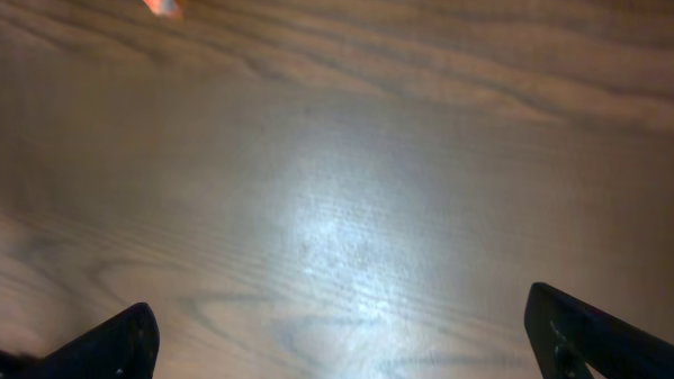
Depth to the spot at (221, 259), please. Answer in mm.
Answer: 318 mm
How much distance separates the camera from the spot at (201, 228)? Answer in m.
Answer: 0.312 m
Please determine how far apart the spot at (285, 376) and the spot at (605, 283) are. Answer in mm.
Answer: 277 mm
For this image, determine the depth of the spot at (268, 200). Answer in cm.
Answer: 28.7 cm
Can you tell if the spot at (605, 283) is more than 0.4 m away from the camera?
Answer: No
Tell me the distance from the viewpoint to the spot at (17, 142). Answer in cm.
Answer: 33.0 cm
